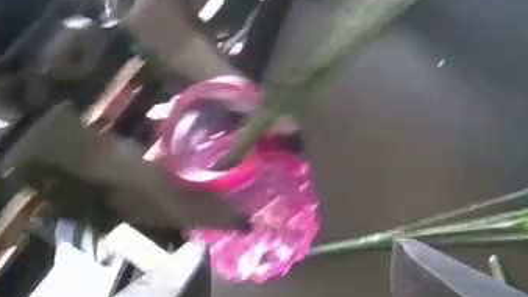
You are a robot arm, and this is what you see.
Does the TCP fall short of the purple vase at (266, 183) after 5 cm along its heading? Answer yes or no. yes
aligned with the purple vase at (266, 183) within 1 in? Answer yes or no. yes
